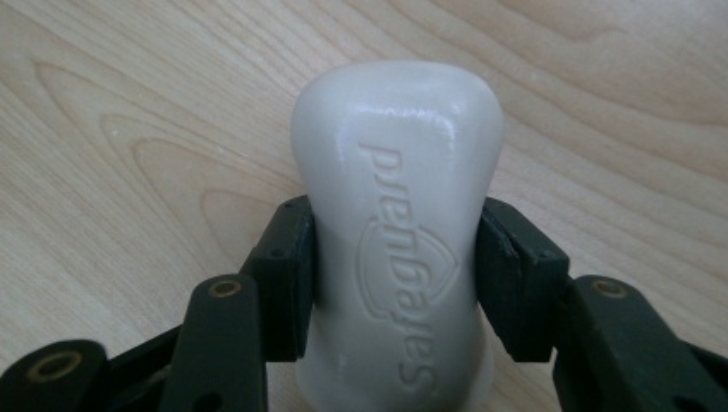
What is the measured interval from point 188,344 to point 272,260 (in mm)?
20

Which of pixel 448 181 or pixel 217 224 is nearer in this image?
pixel 448 181

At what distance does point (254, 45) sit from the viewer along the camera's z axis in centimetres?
12.8

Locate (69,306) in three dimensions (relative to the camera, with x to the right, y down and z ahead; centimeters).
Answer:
(-9.4, 3.2, 11.9)

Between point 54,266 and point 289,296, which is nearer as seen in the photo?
point 289,296

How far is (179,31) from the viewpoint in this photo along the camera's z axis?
5.08 inches

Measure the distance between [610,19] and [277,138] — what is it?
0.119 m

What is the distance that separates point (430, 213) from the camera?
0.072m

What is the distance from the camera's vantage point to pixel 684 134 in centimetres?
12.0

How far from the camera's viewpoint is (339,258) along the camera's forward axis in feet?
0.250

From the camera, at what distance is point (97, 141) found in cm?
12.5

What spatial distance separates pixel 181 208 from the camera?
0.399 feet

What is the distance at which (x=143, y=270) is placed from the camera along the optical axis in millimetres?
120

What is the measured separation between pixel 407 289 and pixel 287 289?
2.3 cm

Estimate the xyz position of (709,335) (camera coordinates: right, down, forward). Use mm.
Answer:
(105, 39, 113)

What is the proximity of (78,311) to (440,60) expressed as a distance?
0.472 ft

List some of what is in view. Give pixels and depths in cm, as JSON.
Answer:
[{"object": "white soap bar", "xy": [395, 232], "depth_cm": 7.2}]
